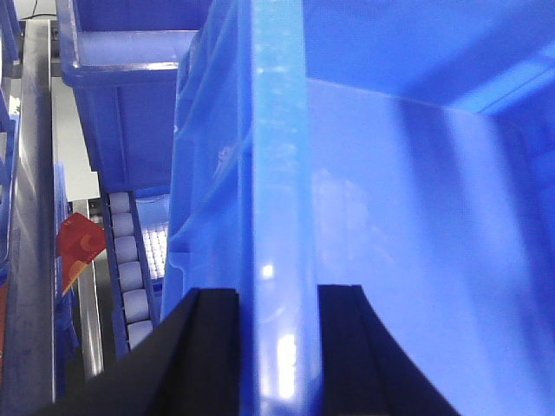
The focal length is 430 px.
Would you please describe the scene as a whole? The camera looks closely down at smooth blue surfaces, with a thick, rounded blue edge running down the middle. Two dark gripper fingers reach in from the bottom on either side of that edge. On the left are shiny rails, a column of pale rounded pieces and a small red item.
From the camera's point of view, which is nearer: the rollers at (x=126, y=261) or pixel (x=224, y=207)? pixel (x=224, y=207)
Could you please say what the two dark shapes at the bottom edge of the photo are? Gripper fingers
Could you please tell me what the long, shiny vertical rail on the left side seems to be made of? Metal
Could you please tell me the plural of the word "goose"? Geese
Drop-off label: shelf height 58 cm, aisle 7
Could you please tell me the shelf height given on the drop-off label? The shelf height on the label is 58 cm.
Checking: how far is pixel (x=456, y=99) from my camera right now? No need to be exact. 37 cm
